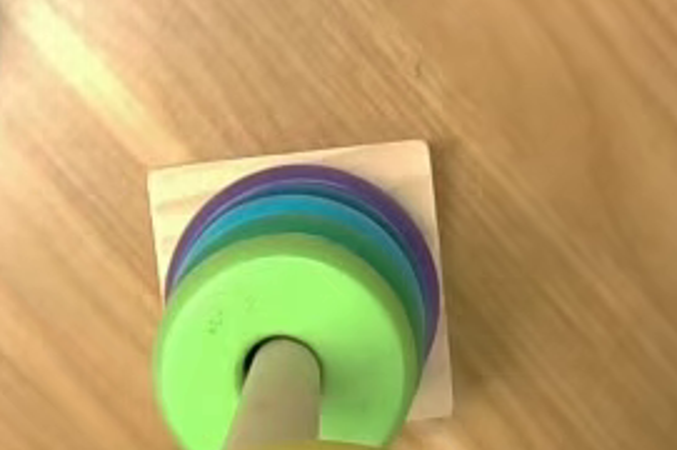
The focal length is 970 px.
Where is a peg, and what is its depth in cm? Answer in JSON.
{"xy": [281, 396], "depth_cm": 15.7}
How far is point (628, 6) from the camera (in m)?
0.297
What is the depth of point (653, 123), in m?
0.301
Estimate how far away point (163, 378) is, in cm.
19.0
